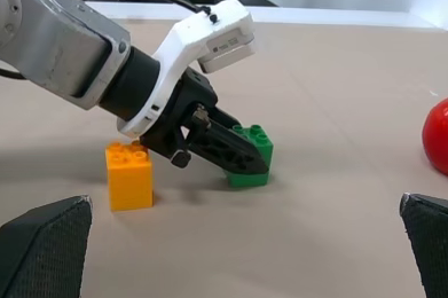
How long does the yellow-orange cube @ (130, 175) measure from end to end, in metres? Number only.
0.048
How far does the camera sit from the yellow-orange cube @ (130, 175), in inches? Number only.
12.5
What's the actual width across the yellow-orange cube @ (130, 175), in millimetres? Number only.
31
